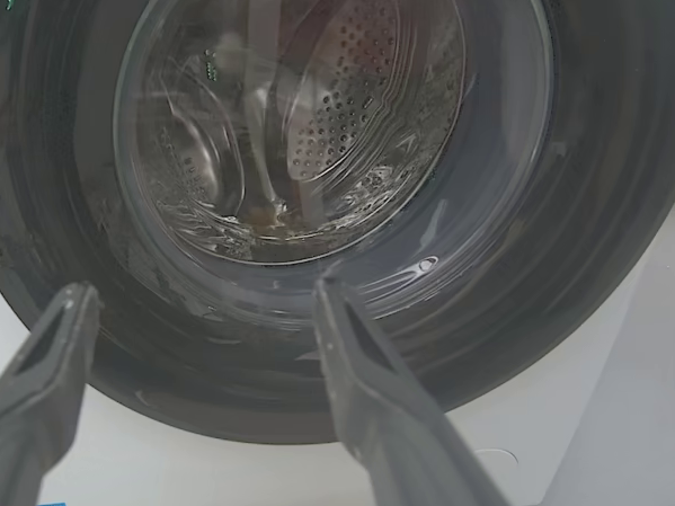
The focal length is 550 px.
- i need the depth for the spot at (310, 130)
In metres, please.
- The depth is 0.441 metres.
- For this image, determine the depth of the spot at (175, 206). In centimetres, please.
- Maybe 41.3 centimetres.
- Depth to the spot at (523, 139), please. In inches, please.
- Its depth is about 17.6 inches.
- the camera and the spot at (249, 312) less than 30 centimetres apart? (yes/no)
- No
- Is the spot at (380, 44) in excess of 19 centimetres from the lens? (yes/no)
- Yes
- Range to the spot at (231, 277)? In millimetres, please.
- 447 millimetres from the camera.
